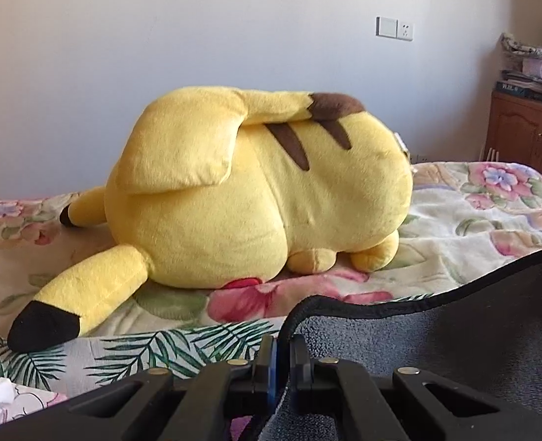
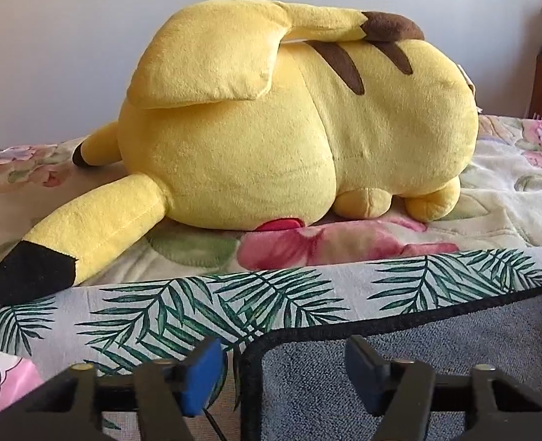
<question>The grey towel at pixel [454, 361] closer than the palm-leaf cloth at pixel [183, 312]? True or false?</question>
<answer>True.</answer>
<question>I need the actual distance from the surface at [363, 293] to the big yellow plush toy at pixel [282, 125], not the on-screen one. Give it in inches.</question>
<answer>6.2</answer>
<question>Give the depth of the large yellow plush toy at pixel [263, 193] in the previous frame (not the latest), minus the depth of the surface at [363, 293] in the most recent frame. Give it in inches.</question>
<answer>6.2</answer>
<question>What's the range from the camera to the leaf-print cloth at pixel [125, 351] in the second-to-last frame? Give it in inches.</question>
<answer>11.5</answer>
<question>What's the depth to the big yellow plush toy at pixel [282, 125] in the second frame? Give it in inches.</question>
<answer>12.2</answer>
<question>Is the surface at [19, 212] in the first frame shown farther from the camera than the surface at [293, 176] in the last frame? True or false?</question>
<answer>True.</answer>
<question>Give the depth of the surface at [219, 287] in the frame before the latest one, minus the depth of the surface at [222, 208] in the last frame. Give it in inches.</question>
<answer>3.4</answer>
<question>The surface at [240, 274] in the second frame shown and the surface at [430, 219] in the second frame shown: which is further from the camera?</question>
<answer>surface at [430, 219] in the second frame shown</answer>
